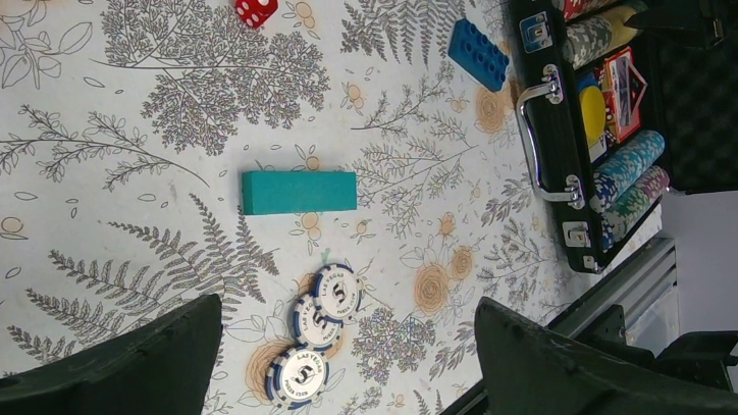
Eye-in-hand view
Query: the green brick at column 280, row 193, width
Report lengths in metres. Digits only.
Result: 0.025
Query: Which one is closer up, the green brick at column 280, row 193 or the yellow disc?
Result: green brick
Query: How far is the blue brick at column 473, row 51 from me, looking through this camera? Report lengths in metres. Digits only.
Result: 0.359
